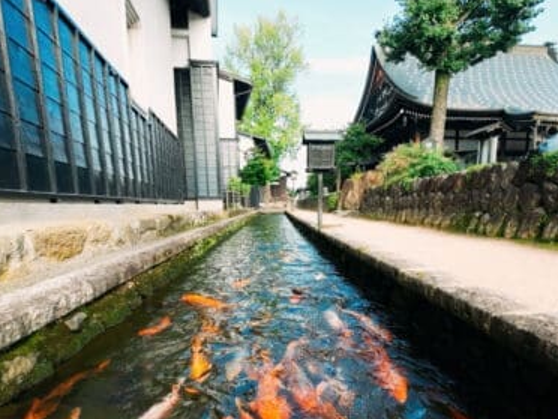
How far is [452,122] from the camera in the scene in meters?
17.7

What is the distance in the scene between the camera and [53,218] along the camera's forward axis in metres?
3.90

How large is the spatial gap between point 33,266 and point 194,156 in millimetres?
9959

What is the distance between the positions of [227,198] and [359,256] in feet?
49.1

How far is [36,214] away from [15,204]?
31 cm

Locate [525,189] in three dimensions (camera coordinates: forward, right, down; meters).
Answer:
(6.32, 4.21, -0.27)

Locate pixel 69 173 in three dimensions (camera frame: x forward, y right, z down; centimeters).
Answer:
(448, -231, -34)

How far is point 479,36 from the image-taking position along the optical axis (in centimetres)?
1531

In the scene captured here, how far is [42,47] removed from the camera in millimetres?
4308

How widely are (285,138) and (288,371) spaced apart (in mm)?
29006

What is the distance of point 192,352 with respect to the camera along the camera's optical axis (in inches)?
109

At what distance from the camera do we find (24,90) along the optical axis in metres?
3.87

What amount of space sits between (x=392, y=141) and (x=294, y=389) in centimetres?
2063

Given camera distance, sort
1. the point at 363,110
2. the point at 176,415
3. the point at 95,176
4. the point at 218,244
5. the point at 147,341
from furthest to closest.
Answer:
the point at 363,110 > the point at 218,244 > the point at 95,176 > the point at 147,341 > the point at 176,415

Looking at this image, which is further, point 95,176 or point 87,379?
point 95,176

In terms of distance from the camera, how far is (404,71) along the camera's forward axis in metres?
21.5

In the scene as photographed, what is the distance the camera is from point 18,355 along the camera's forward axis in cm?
207

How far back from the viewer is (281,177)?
39327mm

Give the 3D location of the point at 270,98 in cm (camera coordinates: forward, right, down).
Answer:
(2970, -42, -781)

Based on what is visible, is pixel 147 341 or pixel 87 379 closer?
pixel 87 379

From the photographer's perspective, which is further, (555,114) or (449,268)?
(555,114)

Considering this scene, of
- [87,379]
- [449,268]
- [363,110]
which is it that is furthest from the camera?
[363,110]

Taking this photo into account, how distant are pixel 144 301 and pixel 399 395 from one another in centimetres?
291
